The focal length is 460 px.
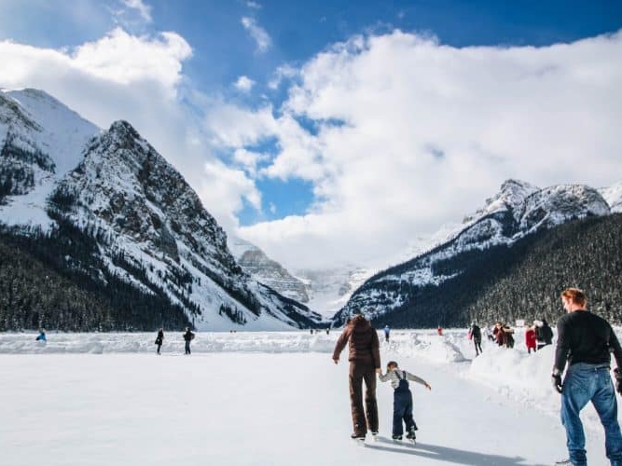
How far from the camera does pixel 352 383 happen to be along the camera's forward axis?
8.04 m

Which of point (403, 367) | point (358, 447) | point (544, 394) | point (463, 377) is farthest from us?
point (403, 367)

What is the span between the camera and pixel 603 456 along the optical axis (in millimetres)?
6677

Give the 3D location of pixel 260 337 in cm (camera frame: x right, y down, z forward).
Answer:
(-851, 1776, 7818)

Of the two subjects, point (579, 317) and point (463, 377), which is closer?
point (579, 317)

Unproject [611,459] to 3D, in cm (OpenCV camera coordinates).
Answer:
(352, 266, 543)

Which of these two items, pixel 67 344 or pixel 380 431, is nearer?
pixel 380 431

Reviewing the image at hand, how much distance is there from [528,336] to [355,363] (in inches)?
810

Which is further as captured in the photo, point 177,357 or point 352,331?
point 177,357

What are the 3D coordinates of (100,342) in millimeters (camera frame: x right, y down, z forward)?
(-17293, 9022, 38037)

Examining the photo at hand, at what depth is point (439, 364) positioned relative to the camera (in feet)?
77.7

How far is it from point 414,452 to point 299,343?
3686 cm

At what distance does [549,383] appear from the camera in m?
11.8

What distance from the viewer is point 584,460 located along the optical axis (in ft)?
18.0

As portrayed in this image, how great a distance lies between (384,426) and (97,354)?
30546 mm

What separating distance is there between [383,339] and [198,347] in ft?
83.7

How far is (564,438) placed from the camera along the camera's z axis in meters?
7.78

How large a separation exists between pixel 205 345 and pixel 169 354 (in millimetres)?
6942

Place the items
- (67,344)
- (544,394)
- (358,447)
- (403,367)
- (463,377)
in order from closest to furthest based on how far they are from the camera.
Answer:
(358,447) → (544,394) → (463,377) → (403,367) → (67,344)

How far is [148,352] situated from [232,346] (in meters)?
7.05

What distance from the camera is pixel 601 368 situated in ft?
18.4

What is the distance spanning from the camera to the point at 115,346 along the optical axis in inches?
1500

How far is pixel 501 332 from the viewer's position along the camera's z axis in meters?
26.9
